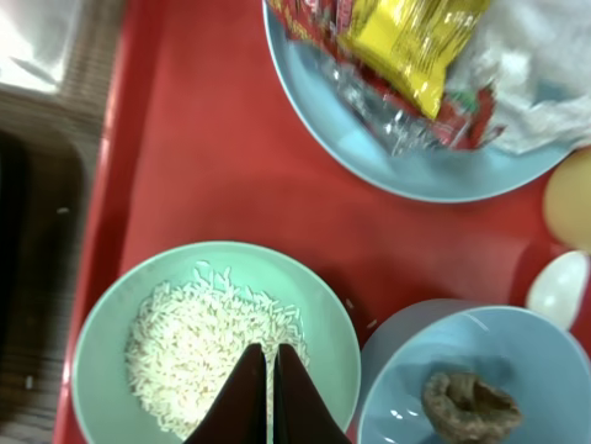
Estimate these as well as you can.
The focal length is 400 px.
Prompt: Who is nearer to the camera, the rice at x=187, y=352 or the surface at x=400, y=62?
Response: the surface at x=400, y=62

